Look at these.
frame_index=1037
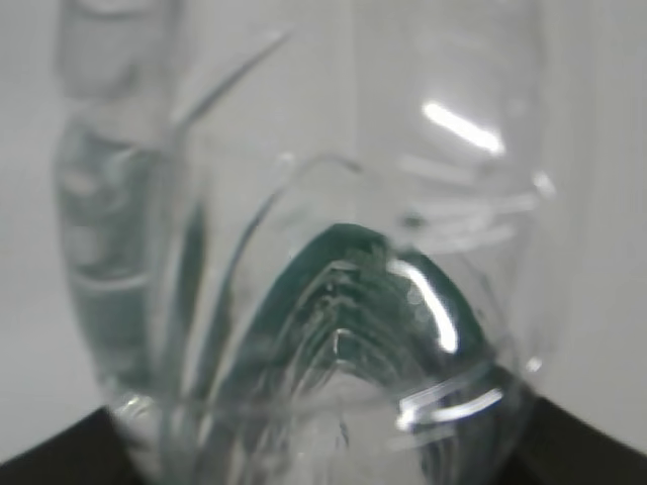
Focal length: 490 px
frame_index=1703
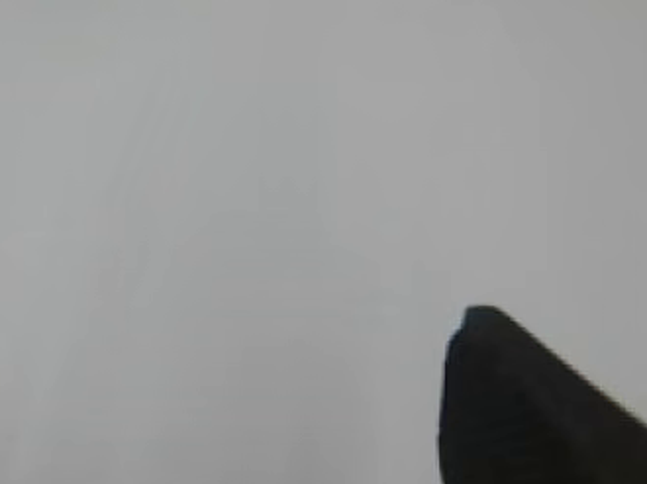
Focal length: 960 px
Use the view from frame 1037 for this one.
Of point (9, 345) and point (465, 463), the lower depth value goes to point (465, 463).
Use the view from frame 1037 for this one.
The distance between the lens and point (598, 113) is 0.325 m.
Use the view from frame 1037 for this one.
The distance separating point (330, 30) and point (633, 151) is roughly 0.209 m.
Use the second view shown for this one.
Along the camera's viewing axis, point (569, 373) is 0.105 m out.
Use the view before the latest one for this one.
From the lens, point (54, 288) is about 0.371 m away.
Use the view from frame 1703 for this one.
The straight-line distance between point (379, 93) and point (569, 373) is 0.355 m.
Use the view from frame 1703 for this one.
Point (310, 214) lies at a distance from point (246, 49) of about 0.095 m.
